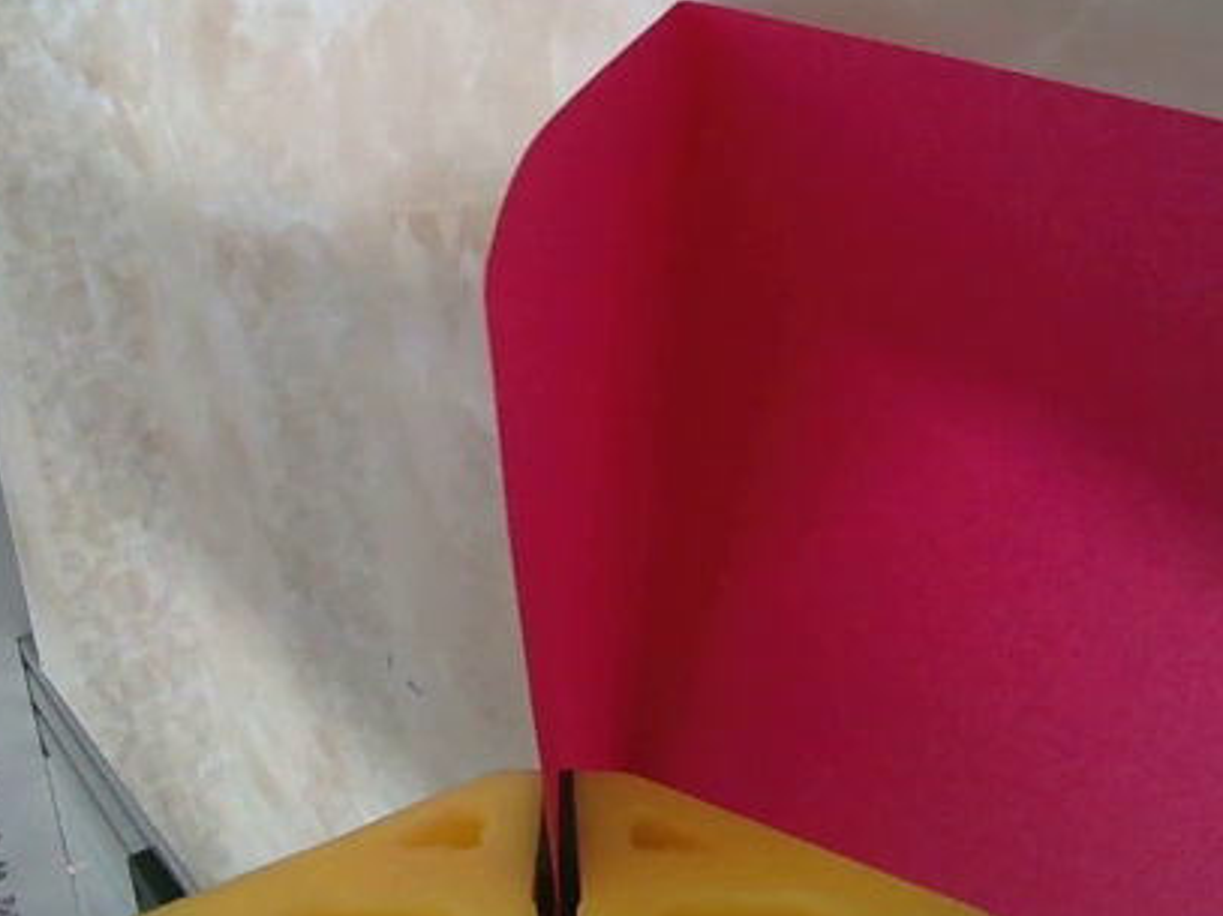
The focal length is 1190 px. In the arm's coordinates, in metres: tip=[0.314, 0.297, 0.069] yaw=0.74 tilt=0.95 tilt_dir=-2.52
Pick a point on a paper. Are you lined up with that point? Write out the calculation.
Paper: pixel (1008, 551)
Where the gripper would land if lowered straight down: (987, 612)
Offset right in the image: about 0.002 m
Offset up in the image: about 0.008 m
Image right, in the arm's axes = (cos(yaw), sin(yaw)) = (cos(0.74), sin(0.74)) = (0.738, 0.674)
Image up, in the arm's axes = (-sin(yaw), cos(yaw)) = (-0.674, 0.738)
Move = offset right * image right + offset up * image up = 0.002 * (0.738, 0.674) + 0.008 * (-0.674, 0.738) = (-0.004, 0.007) m
Target = tip + move = (0.314, 0.297) + (-0.004, 0.007) = (0.310, 0.304) m
Length of the move = sqrt((-0.004)^2 + 0.007^2) = 0.008 m
Lined up (within 0.02 m)? 0.008 < 0.02, so yes
